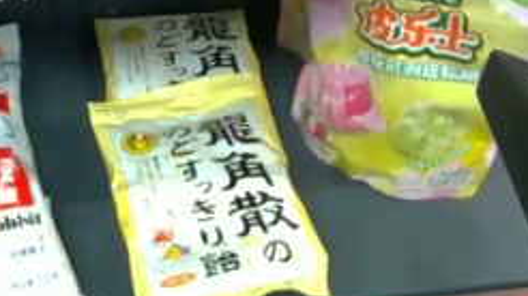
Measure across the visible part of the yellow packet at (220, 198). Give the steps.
Actual size ≈ 11.7 cm
Opposite edges: (122, 222), (289, 182)
Size in pixels = sqrt((289 - 122)^2 + (222 - 182)^2) = 172 px
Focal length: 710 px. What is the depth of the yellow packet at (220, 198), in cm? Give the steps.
Distance from the camera = focal length * actual size / size in pixels = 710 * 11.7 / 172 = 48.3 cm
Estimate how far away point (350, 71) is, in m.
0.47
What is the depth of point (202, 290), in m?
0.43
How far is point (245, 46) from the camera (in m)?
0.58
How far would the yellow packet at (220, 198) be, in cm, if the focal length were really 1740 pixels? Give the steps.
Distance from the camera = focal length * actual size / size in pixels = 1740 * 11.7 / 172 = 118.4 cm
